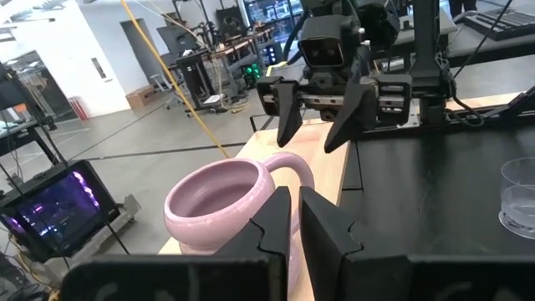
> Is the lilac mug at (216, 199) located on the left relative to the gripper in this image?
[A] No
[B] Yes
B
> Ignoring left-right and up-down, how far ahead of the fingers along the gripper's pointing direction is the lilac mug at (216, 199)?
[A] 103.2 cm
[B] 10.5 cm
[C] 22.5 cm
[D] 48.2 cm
B
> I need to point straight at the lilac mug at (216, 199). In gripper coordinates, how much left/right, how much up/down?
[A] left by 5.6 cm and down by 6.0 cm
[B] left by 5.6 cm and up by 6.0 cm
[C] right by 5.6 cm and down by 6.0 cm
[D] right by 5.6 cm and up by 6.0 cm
A
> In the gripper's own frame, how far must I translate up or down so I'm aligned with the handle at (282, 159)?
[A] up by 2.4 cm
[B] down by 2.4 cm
B
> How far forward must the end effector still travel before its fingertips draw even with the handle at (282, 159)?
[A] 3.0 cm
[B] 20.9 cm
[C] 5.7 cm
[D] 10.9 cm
D
